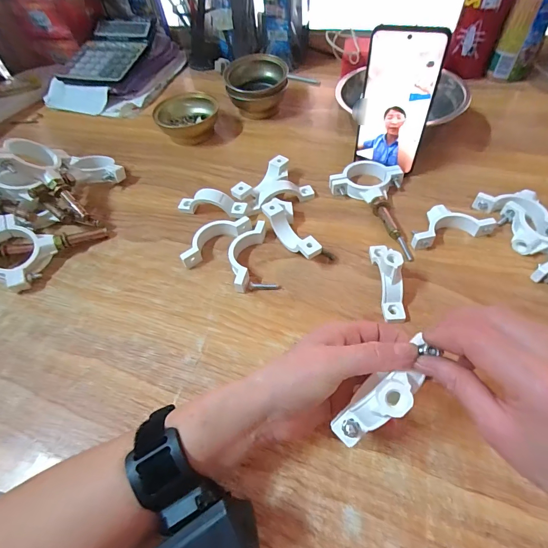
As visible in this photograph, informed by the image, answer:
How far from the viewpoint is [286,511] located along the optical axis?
9.47 inches

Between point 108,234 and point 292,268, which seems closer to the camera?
point 292,268

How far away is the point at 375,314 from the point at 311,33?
1.901 feet

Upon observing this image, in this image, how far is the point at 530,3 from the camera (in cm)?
48.8

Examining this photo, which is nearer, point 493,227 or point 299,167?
point 493,227

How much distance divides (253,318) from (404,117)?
28.7 cm

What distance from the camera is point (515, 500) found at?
23.5 cm

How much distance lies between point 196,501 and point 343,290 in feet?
0.718

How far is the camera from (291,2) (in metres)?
0.571

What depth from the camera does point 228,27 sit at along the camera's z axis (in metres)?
0.607

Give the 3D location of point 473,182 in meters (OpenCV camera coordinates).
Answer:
(0.253, -0.115, 0.433)

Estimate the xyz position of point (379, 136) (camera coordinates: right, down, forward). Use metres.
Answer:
(0.129, -0.168, 0.418)

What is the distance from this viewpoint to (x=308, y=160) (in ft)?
1.599

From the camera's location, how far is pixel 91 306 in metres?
0.358

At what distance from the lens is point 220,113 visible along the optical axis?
551mm

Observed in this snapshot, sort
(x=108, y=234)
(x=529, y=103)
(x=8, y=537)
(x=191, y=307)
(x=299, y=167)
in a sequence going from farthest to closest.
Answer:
1. (x=529, y=103)
2. (x=299, y=167)
3. (x=108, y=234)
4. (x=191, y=307)
5. (x=8, y=537)

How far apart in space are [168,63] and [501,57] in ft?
1.968

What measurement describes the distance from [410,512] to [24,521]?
0.801 ft

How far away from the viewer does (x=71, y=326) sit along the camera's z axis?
34.1cm

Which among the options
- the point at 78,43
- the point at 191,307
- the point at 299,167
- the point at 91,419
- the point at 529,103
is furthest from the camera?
the point at 78,43

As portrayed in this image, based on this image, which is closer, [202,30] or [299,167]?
[299,167]

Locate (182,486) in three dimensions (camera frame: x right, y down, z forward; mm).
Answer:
(-57, 132, 213)

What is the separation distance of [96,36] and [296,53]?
0.395 meters
